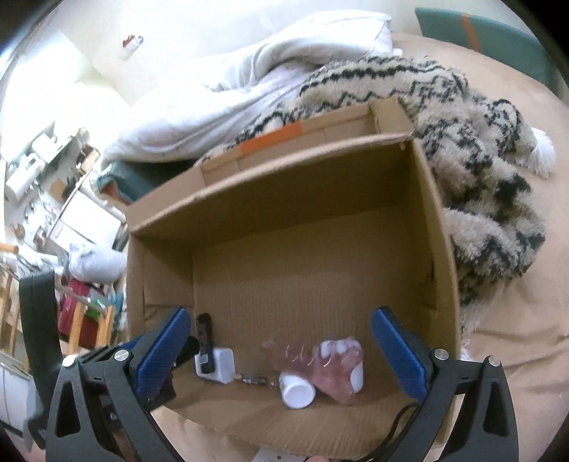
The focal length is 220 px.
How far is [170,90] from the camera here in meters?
0.55

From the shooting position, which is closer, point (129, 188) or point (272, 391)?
point (272, 391)

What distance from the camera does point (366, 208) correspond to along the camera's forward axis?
0.20 m

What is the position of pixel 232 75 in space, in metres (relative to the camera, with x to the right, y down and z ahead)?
(-0.159, -0.545, 0.526)

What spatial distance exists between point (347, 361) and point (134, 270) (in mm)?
238

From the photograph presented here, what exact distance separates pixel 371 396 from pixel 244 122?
0.54 metres

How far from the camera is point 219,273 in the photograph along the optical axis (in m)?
0.27

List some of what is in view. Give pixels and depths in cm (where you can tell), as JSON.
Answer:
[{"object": "white plug adapter", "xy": [223, 364], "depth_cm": 21.7}, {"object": "striped fuzzy blanket", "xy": [479, 177]}, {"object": "white pill bottle", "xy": [297, 389], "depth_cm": 15.4}, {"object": "black lighter", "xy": [203, 337], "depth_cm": 22.7}, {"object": "open cardboard box", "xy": [433, 227], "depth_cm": 9.7}]

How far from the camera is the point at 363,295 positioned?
0.19m

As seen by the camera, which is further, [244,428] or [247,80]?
[247,80]

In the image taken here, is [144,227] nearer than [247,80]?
Yes

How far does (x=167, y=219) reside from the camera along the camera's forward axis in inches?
7.34

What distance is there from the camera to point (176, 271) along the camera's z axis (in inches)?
10.34

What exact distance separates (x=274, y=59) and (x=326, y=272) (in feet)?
1.88

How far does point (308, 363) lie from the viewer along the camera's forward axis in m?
0.19

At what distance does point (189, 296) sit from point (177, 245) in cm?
7.2

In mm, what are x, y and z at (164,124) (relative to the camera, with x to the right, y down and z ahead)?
(-267, -276, 385)

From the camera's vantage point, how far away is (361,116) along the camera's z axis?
0.24 m
